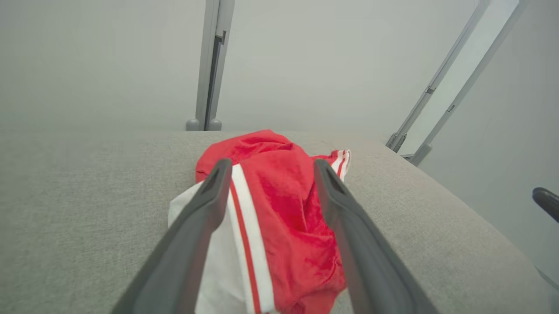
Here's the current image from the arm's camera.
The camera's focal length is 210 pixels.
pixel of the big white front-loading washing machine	no big white front-loading washing machine in this image
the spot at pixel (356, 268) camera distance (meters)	0.060
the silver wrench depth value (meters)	no silver wrench in this image
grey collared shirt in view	no
